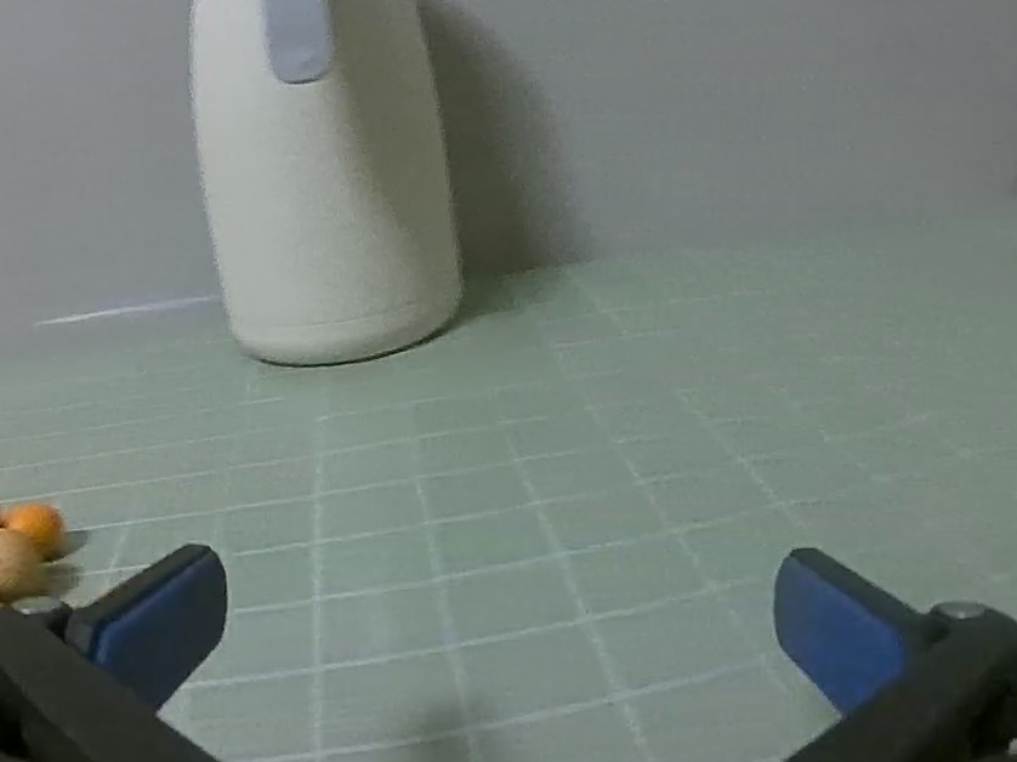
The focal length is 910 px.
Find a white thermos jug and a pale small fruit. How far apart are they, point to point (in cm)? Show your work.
White thermos jug: at (327, 189), depth ≈ 43.1 cm
Pale small fruit: at (3, 562), depth ≈ 26.3 cm
Gap across the image ≈ 16.9 cm
Depth gap = 43.1 − 26.3 = 16.8 cm
Straight-line distance = √(gap across the image² + depth gap²) = √(16.9² + 16.8²) = 23.8 cm
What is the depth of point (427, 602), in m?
0.263
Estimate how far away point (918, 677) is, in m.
0.079
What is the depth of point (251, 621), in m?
0.262
